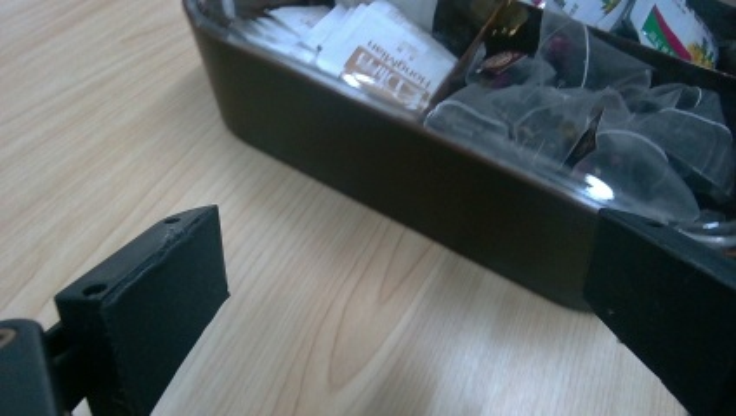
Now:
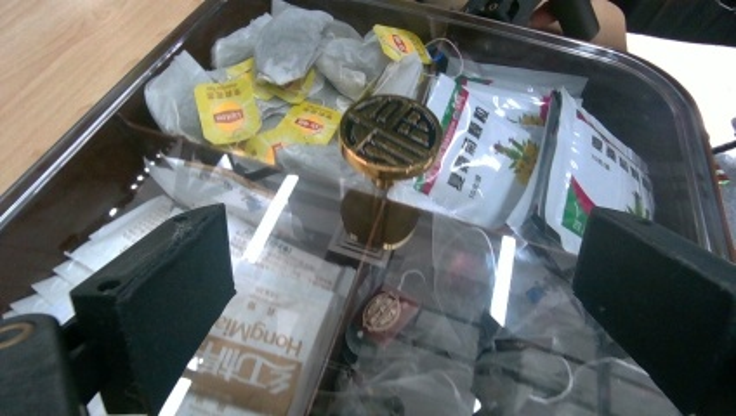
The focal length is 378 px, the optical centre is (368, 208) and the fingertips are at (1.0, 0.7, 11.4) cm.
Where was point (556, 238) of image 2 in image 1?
[636, 36]
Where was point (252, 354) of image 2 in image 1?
[397, 75]
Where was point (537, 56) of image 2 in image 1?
out of view
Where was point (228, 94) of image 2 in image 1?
out of view
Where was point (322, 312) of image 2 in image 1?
[445, 71]
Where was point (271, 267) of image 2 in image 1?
[414, 35]
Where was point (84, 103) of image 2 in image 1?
out of view
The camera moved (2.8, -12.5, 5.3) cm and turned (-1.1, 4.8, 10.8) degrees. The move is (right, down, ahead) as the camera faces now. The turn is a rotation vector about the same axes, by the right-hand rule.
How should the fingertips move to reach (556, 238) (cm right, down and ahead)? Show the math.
Same point in image 1: (636, 36)
Lens distortion: small
With the camera's turn undone = (636, 36) rotated by (1.1, -4.8, -10.8) degrees = (558, -7)
Shift in y = -7 - 238 = -245 px
Pixels from centre = -7 - 208 = -215 px
Depth = (focal length * move down - pixels from centre * move ahead) / shift = (378 * (-12.5) - (-215) * 5.3) / (-245) = (-4725 - (-1139.5)) / (-245) = -3585.5 / (-245) = 14.6 cm
Right of the camera = (x - centre x) * depth / focal length = (556 - 368) * 14.6 / 378 = 7.3 cm
Down from the camera = (y - centre y) * depth / focal length = (238 - 208) * 14.6 / 378 = 1.2 cm
Offset = (right, down, depth) - fingertips = (7.3, 1.2, 14.6) - (1.0, 0.7, 11.4) = (6.3, 0.5, 3.2) cm
Is that point where the fingertips would close? no
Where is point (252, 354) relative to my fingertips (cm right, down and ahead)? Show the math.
Same point in image 1: (397, 75)
Lens distortion: small
With the camera's turn undone = (397, 75) rotated by (1.1, -4.8, -10.8) degrees = (339, 67)
Shift in y = 67 - 354 = -287 px
Pixels from centre = 67 - 208 = -141 px
Depth = (focal length * move down - pixels from centre * move ahead) / shift = (378 * (-12.5) - (-141) * 5.3) / (-287) = (-4725 - (-747.3)) / (-287) = -3977.7 / (-287) = 13.9 cm
Right of the camera = (x - centre x) * depth / focal length = (252 - 368) * 13.9 / 378 = -4.3 cm
Down from the camera = (y - centre y) * depth / focal length = (354 - 208) * 13.9 / 378 = 5.4 cm
Offset = (right, down, depth) - fingertips = (-4.3, 5.4, 13.9) - (1.0, 0.7, 11.4) = (-5.3, 4.7, 2.5) cm
Is that point where the fingertips would close? no
